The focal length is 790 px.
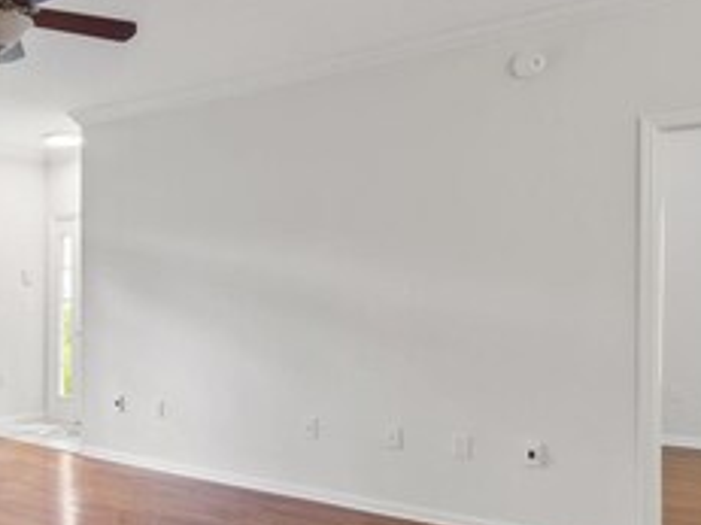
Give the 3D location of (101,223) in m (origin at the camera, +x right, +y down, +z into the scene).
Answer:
(-1.93, -0.31, 5.88)

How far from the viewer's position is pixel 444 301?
4768 millimetres

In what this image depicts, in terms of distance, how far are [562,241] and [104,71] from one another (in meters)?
2.82

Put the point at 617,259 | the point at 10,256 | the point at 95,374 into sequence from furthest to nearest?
the point at 10,256
the point at 95,374
the point at 617,259

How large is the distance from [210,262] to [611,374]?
249 cm

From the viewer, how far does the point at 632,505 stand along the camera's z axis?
4.34 m

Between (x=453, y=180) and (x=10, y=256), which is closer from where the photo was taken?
(x=453, y=180)

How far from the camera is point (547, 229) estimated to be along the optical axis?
455 cm

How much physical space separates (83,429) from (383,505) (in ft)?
8.12

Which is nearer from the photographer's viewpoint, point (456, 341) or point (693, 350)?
point (456, 341)

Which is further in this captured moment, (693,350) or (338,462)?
(693,350)

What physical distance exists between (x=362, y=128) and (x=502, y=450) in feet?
6.54

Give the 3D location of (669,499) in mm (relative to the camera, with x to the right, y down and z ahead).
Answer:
(1865, 1505, 5749)

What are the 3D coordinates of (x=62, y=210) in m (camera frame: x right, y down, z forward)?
(-2.82, -0.52, 7.34)

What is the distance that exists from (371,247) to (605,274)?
1.23 meters

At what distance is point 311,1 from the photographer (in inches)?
159

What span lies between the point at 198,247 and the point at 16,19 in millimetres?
2747

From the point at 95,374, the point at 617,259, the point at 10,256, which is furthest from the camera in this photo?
the point at 10,256

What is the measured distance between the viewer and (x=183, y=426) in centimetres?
554

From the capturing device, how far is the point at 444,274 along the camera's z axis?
4.78 meters

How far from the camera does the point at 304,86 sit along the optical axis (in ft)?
17.0

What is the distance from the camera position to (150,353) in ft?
18.7

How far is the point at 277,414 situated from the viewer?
521cm
